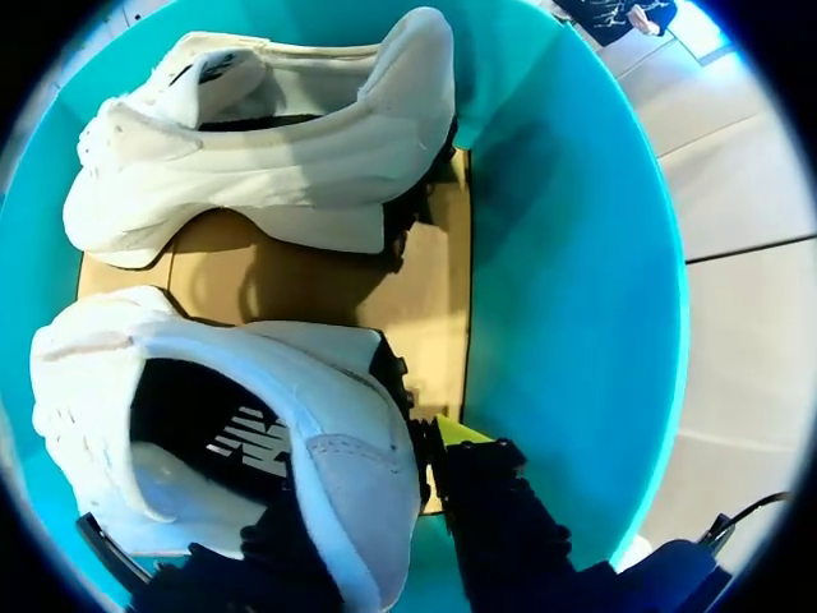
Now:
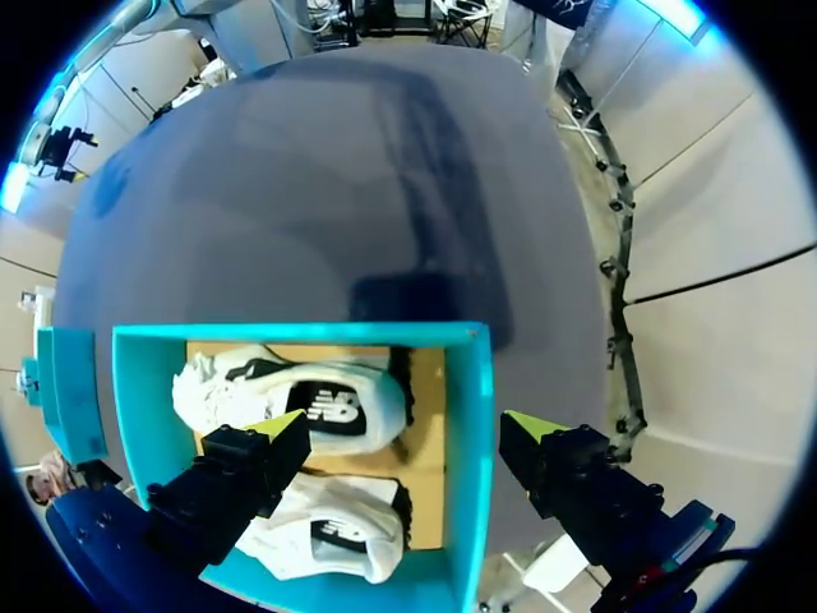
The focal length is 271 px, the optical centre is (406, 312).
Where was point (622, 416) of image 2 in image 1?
hidden
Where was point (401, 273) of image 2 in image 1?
hidden
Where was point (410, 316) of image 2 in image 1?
hidden
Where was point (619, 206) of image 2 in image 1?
hidden
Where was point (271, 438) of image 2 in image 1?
on the gripper
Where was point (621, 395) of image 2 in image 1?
hidden
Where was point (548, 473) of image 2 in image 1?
on the gripper
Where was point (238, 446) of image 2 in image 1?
on the gripper
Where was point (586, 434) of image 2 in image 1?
on the gripper
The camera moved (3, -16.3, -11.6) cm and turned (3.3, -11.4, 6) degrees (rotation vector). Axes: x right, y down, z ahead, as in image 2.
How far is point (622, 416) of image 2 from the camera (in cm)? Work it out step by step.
Same point in image 1: hidden, so can't triangulate
Estimated depth ≈ 101.0 cm
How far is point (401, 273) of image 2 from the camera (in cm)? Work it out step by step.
Same point in image 1: hidden, so can't triangulate
Estimated depth ≈ 31.2 cm
